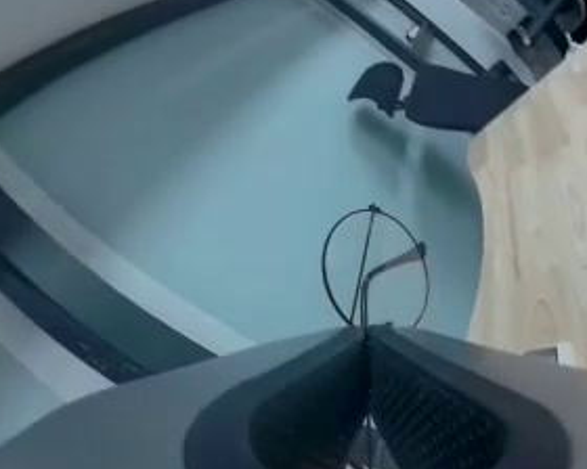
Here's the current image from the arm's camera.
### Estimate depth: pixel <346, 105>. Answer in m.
1.109 m

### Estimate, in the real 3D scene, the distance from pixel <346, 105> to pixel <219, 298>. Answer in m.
0.832 m

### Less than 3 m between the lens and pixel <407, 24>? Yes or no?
yes

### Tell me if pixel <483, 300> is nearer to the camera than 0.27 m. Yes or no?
no

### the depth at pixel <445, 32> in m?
1.778 m

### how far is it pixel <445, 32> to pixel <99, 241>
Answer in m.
2.357 m

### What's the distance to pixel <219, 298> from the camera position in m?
0.674 m

